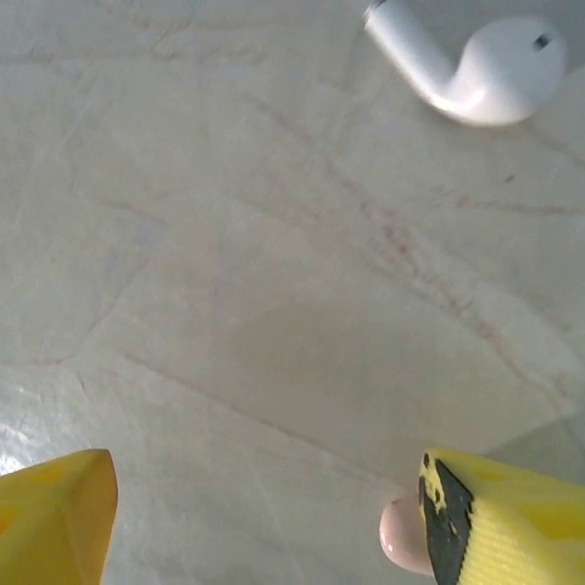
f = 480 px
Compute the x-y correction (tool frame, no approach) needed to point the gripper at the white earbud near (x=510, y=72). Round it. Answer: Right 0.04 m, up 0.07 m
